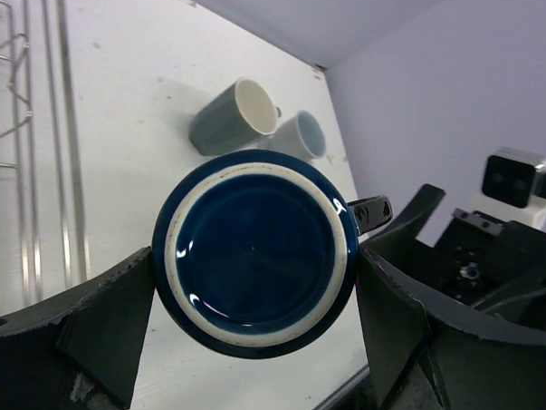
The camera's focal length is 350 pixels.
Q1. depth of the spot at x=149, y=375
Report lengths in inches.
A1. 14.6 inches

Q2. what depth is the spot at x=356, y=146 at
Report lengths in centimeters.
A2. 95.3 centimeters

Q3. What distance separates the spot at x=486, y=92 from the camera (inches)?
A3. 30.0 inches

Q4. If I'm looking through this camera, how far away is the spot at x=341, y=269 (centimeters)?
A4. 13.2 centimeters

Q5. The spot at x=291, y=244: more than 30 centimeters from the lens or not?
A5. No

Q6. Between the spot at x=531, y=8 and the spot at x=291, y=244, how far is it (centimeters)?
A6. 88.1 centimeters

